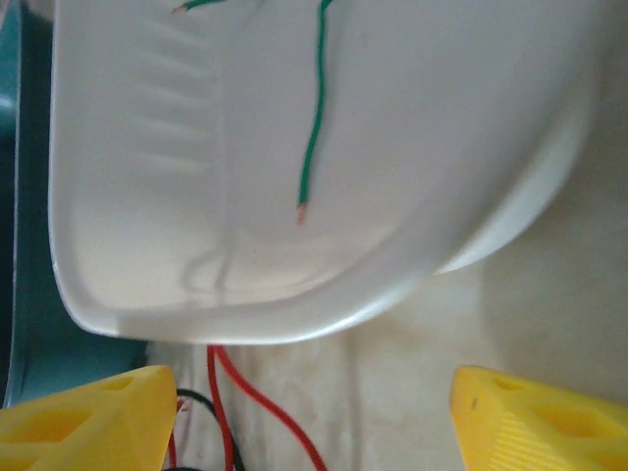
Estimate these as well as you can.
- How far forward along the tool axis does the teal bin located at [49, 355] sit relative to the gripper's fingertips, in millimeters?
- I'd say 65 millimeters.
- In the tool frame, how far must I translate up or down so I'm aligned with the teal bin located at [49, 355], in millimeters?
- It's 50 millimeters down.
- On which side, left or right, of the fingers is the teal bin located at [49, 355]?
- For the teal bin located at [49, 355], it's left.
